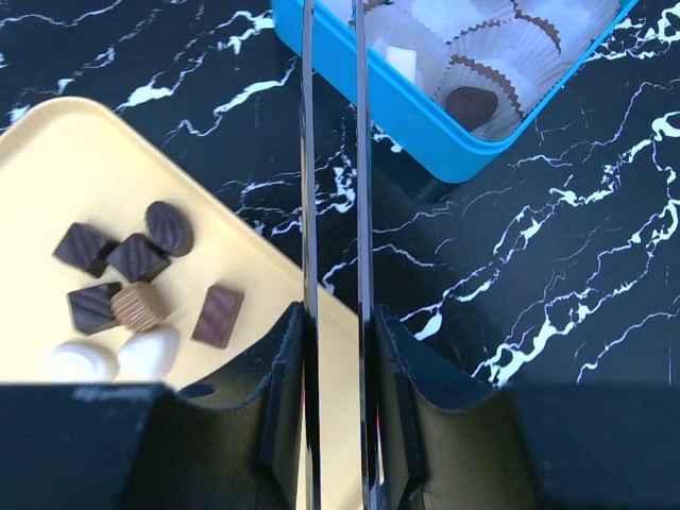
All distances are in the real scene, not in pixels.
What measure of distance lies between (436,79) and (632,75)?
16.8 centimetres

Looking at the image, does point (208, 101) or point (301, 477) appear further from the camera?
point (208, 101)

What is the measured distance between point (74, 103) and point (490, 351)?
1.012 feet

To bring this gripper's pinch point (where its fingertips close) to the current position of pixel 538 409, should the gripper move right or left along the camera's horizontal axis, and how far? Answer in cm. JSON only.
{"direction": "right", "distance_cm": 1.7}

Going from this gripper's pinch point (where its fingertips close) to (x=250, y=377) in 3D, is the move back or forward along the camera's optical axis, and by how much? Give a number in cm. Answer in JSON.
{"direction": "back", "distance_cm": 6.7}

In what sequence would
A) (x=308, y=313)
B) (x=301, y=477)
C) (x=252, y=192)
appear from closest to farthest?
(x=308, y=313), (x=301, y=477), (x=252, y=192)

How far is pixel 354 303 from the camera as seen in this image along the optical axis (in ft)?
0.88

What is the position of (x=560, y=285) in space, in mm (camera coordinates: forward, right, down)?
(284, 148, 18)

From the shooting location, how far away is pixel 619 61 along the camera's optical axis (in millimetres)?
315

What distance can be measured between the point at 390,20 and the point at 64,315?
0.28m

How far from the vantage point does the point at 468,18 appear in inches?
11.30

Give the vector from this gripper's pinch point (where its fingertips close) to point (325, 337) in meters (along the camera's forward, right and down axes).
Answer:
(0.111, -0.010, 0.029)

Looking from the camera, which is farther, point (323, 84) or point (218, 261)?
point (323, 84)

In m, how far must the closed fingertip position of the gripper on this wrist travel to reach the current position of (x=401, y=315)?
0.13

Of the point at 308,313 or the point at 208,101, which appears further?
the point at 208,101

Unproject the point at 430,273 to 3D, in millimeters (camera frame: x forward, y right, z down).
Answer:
(276, 57, 9)

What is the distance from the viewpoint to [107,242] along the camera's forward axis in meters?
0.24

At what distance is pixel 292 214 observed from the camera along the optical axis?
0.27m

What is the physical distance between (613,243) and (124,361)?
329 millimetres

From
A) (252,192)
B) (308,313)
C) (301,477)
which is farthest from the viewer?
(252,192)

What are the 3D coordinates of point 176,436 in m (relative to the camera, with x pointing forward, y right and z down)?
(0.041, -0.016, 0.017)

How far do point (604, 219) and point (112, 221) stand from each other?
13.08 inches

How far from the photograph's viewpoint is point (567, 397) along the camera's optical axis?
0.03 meters

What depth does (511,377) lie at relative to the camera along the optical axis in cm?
27.1

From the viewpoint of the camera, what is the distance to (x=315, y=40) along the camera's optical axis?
25.9 cm

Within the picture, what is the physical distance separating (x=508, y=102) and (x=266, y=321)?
0.21m

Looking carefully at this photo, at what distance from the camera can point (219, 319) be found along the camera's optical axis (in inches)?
9.60
